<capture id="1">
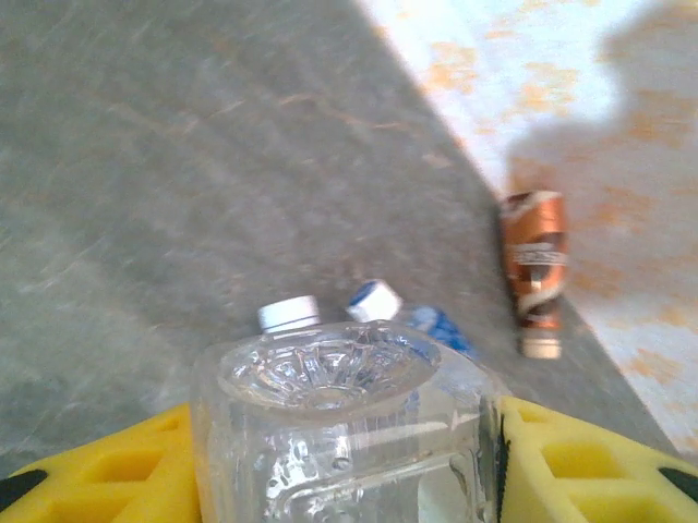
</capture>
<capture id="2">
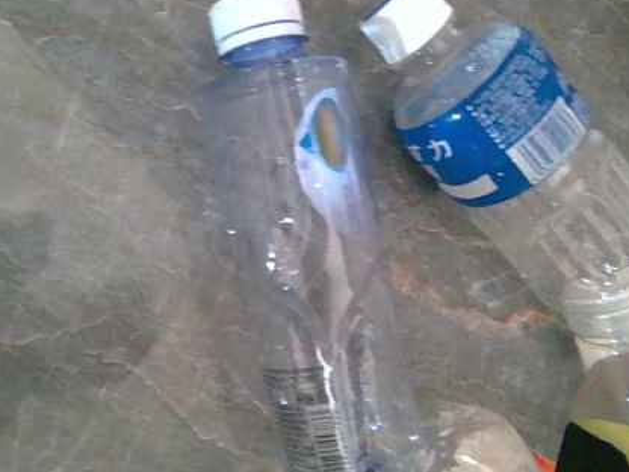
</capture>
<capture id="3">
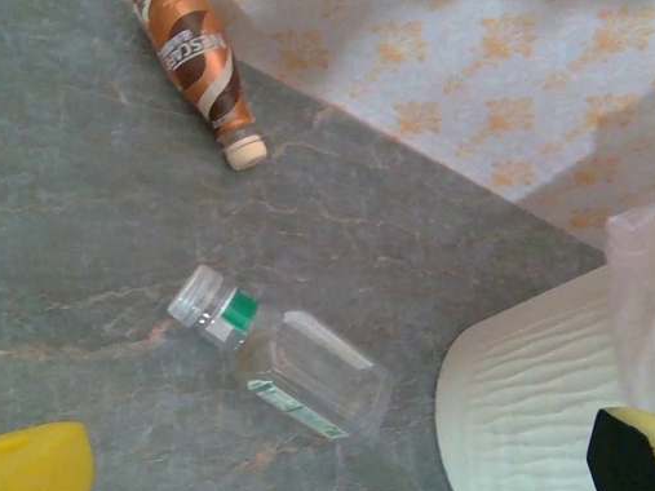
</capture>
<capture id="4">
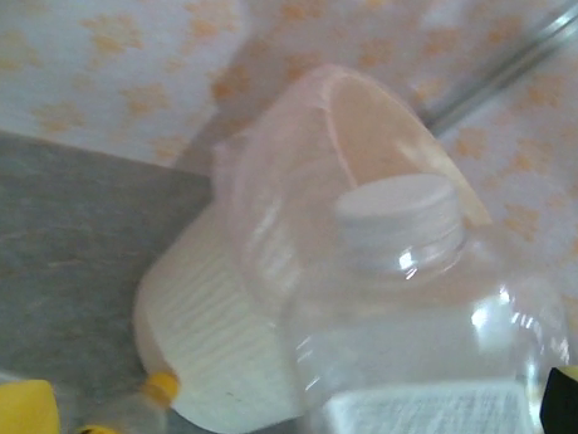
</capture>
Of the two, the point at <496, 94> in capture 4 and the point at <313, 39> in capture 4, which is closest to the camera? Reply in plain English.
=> The point at <313, 39> in capture 4 sits closer.
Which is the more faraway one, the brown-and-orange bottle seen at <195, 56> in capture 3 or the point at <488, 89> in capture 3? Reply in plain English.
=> The point at <488, 89> in capture 3.
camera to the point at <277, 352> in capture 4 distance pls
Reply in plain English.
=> Close to 374 mm.
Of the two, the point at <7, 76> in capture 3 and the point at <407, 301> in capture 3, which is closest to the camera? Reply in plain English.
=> Should be the point at <7, 76> in capture 3.
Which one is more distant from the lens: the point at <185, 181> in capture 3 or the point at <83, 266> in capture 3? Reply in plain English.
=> The more distant is the point at <185, 181> in capture 3.
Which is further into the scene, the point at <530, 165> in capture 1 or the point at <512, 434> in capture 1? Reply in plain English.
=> That's the point at <530, 165> in capture 1.
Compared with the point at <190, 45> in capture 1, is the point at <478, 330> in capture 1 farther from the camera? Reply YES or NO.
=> YES
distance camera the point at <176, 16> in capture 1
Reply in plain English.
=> Looks like 301 mm.
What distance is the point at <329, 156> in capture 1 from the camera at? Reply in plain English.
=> About 351 mm from the camera.
